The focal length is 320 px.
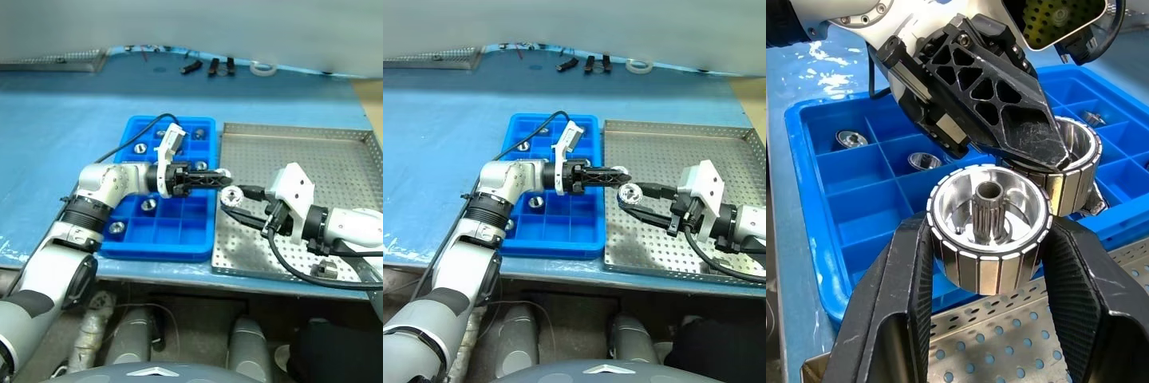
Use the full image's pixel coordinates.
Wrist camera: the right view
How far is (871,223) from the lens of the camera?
252mm

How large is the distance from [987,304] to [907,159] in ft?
0.459

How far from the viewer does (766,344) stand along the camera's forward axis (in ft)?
1.103

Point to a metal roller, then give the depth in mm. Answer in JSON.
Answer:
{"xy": [990, 231], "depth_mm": 90}

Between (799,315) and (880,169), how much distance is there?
13.3 centimetres

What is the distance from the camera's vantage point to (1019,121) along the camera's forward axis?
10.7 cm

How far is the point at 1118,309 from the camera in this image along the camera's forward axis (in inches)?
2.32

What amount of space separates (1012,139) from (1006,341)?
0.159 metres

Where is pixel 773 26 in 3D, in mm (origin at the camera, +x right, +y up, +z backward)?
(-100, 90, -166)

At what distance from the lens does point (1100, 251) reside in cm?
7.2

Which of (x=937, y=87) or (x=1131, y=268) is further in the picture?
(x=1131, y=268)

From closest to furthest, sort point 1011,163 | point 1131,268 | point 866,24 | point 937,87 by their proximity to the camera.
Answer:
point 1011,163, point 937,87, point 866,24, point 1131,268

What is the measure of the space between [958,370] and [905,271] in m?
0.159

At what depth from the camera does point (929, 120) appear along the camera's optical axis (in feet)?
0.500

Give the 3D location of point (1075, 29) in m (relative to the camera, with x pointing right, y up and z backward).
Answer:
(0.050, 0.069, -0.134)

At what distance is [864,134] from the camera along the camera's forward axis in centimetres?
30.5

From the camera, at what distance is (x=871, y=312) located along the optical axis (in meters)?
0.060

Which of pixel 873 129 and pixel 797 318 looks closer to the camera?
pixel 797 318
